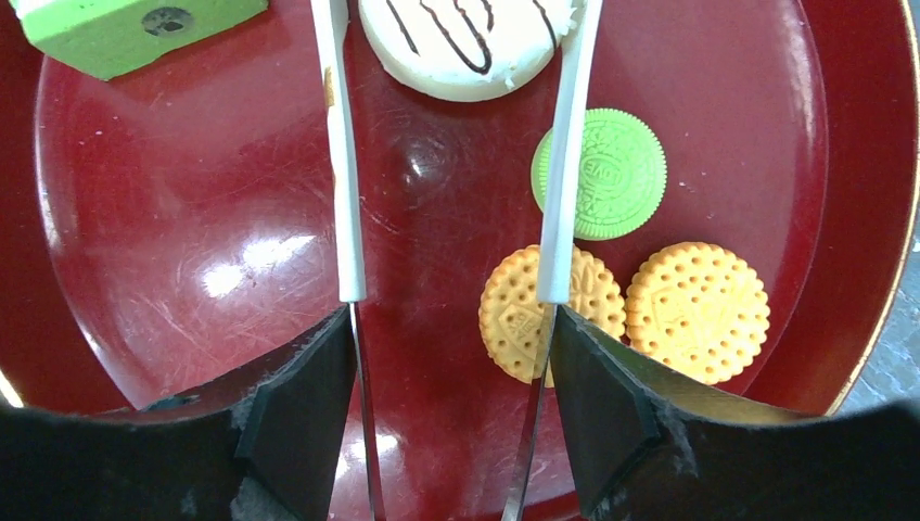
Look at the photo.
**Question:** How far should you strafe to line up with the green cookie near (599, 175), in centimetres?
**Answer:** 4.9 centimetres to the right

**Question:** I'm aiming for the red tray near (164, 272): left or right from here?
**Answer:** Left

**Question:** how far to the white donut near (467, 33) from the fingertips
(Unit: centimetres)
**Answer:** Approximately 8.5 centimetres

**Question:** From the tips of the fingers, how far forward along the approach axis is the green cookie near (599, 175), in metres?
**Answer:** Approximately 0.040 metres

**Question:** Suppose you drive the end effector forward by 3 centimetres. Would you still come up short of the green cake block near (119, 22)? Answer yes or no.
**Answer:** Yes

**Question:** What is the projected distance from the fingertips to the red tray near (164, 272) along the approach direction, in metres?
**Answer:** Approximately 0.018 metres

